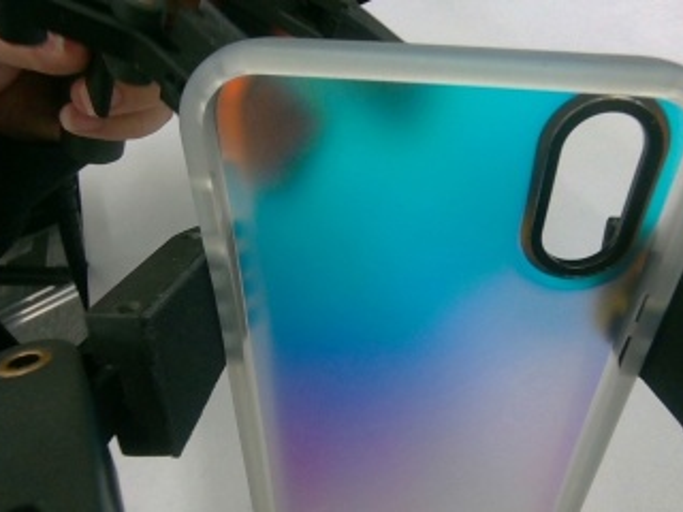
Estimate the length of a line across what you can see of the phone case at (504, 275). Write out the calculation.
True span ≈ 7.2 cm
Edges: (212, 275), (679, 275)
Span in pixels = 679 − 212 = 467 px
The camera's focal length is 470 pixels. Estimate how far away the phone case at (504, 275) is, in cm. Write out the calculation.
Depth = focal length × true span / span in pixels = 470 × 7.2 / 467 = 7.2 cm
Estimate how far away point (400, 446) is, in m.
0.091
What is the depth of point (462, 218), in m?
0.064
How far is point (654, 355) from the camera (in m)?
0.078
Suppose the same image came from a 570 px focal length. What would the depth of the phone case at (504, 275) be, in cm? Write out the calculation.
Depth = focal length × true span / span in pixels = 570 × 7.2 / 467 = 8.8 cm
